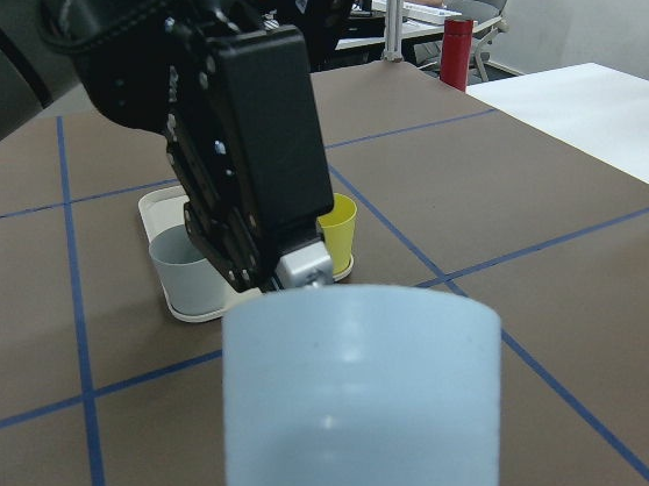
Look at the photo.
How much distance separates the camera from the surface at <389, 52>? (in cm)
133.9 centimetres.

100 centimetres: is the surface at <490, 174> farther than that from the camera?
No.

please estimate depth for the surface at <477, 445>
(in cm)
14.3 centimetres.

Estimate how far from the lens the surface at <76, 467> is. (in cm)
44.5 centimetres.

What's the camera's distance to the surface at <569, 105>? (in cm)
135.3 centimetres.

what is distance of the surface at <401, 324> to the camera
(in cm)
14.0 centimetres.

